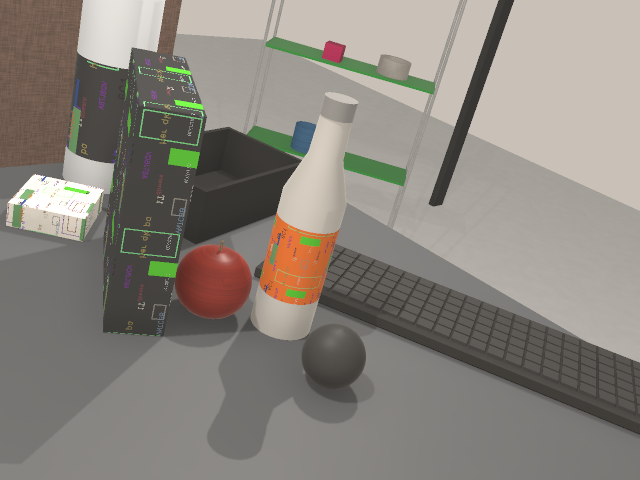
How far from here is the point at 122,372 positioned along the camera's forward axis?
596mm

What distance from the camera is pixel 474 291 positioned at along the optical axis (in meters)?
0.906

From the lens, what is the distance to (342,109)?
621 millimetres

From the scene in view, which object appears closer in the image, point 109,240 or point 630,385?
point 109,240

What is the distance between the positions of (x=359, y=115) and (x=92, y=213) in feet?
15.206

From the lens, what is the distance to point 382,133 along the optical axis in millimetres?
5029

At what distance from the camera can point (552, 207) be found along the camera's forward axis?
449.0cm

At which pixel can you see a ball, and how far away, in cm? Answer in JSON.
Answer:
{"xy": [333, 356], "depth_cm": 61.5}

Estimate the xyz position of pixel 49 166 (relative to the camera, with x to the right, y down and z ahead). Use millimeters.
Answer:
(-337, -92, 918)

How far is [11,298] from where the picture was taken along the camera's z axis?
2.125 ft

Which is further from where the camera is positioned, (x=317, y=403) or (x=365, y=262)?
(x=365, y=262)

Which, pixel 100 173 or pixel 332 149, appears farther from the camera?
pixel 100 173

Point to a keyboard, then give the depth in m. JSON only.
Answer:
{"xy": [484, 336], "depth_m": 0.771}

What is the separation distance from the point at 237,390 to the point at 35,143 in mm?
743

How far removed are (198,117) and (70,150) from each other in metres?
0.367

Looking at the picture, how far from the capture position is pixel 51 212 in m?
0.753

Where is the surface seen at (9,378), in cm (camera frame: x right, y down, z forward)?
(-23.4, 10.4, 55.5)

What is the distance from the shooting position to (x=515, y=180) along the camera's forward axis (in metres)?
4.821

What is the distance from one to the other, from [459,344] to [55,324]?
1.274 feet
